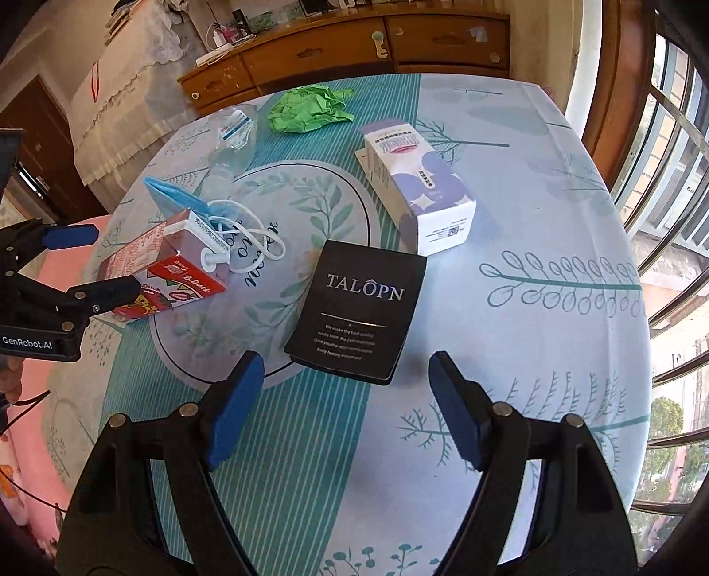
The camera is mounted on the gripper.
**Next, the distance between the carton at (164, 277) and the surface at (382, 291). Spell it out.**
thirteen centimetres

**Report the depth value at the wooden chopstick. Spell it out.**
not visible

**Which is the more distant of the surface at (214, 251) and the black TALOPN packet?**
the surface at (214, 251)

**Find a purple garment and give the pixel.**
not in frame

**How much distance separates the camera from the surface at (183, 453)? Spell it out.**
five centimetres

